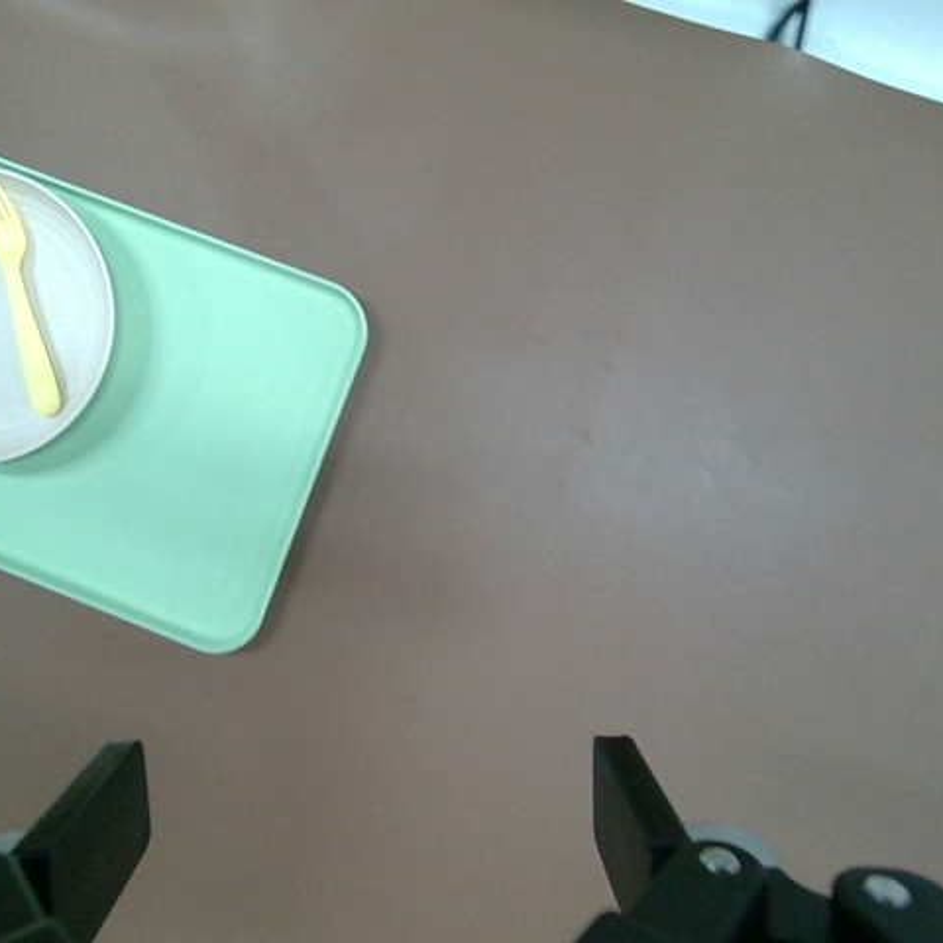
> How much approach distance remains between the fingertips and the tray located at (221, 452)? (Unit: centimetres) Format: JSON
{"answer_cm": 36.5}
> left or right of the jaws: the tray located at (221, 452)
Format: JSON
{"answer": "left"}
